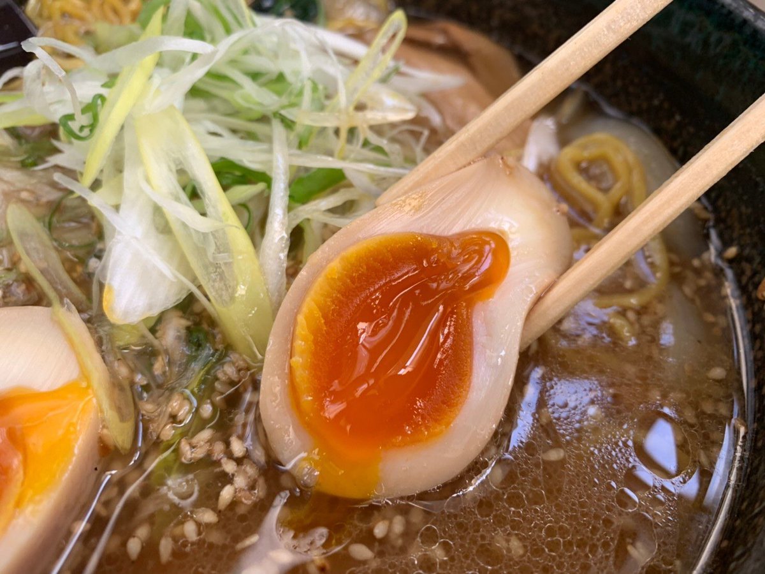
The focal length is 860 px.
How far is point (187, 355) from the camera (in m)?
0.131
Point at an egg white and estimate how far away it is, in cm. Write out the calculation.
Location: (492, 317)
Edge pixels: (333, 492), (533, 175)
Size in the image = sqrt((533 - 333)^2 + (492 - 175)^2) = 375 px
Physical size: about 5.4 cm
Depth = focal length * physical size / size in the image = 860 * 5.4 / 375 = 12.4 cm
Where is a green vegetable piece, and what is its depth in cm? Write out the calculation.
Location: (215, 246)
Edge pixels: (153, 113), (264, 352)
Size in the image = sqrt((264 - 153)^2 + (352 - 113)^2) = 264 px
Physical size: about 3.9 cm
Depth = focal length * physical size / size in the image = 860 * 3.9 / 264 = 12.7 cm
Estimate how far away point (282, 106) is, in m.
0.142
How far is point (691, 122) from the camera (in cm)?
15.9
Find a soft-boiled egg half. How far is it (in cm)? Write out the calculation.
Location: (409, 333)
Edge pixels: (301, 481), (528, 173)
Size in the image = sqrt((528 - 301)^2 + (481 - 173)^2) = 383 px
Physical size: about 5.4 cm
Depth = focal length * physical size / size in the image = 860 * 5.4 / 383 = 12.1 cm
